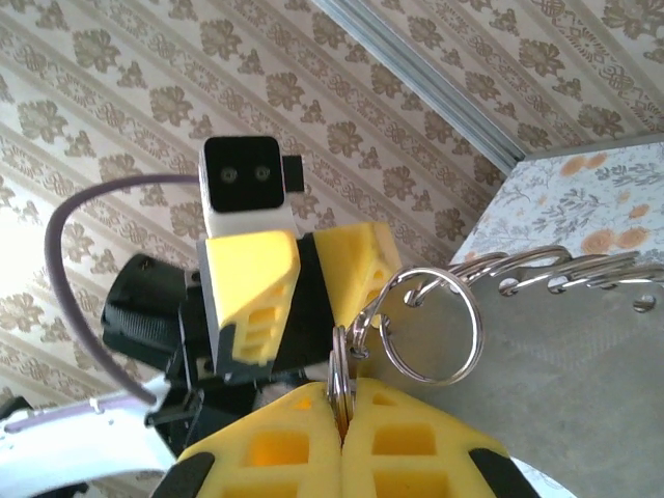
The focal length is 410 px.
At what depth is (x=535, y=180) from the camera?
0.684 metres

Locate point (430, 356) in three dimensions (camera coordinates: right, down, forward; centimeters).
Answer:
(2.3, 2.6, 9.8)

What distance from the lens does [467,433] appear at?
0.221 ft

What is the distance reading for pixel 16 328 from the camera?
664 millimetres

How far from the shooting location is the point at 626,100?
0.535 m

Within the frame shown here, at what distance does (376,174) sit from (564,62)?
347 mm

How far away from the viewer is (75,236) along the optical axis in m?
0.669

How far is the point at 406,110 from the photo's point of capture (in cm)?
77.2

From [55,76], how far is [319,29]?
1.442 feet

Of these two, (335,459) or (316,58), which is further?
(316,58)

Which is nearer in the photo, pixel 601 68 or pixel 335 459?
pixel 335 459

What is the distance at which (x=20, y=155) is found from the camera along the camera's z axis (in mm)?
636

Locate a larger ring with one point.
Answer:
(479, 332)

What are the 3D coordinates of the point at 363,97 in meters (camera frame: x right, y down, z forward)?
(0.053, -0.282, 0.752)

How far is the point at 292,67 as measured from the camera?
71.7 centimetres

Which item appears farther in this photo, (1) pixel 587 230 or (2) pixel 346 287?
(1) pixel 587 230

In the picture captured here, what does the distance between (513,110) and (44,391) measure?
94.7 cm

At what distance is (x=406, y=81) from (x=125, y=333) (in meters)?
0.682
